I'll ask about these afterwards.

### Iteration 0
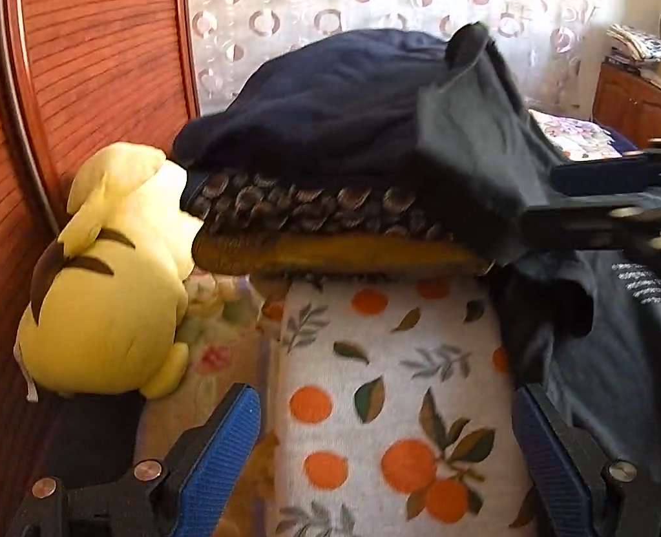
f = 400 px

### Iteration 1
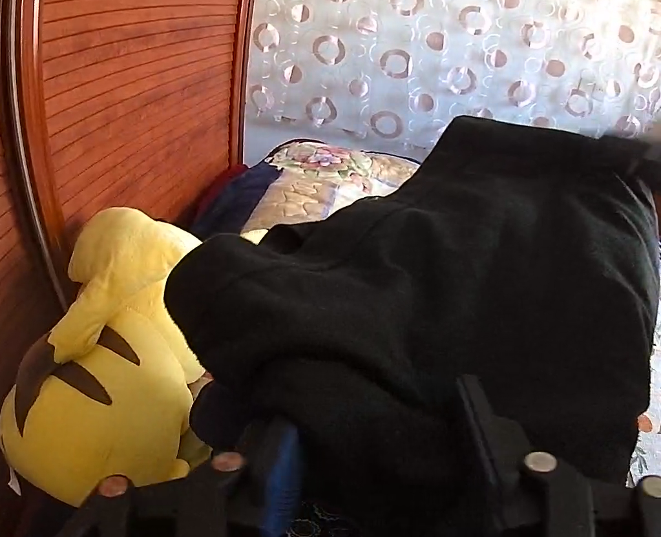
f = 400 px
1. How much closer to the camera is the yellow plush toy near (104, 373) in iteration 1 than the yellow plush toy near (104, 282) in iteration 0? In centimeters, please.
7.6 cm.
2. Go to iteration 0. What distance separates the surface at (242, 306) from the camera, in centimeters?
Roughly 55.2 cm.
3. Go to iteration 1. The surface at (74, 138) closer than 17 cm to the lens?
No.
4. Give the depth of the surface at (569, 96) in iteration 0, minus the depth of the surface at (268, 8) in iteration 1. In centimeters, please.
25.5 cm.
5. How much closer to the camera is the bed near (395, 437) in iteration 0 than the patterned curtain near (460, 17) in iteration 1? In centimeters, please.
128.6 cm.
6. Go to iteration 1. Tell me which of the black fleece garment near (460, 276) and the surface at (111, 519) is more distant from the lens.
The black fleece garment near (460, 276).
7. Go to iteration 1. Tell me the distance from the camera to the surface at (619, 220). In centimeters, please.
Roughly 15.5 cm.
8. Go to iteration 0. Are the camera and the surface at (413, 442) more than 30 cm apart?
No.
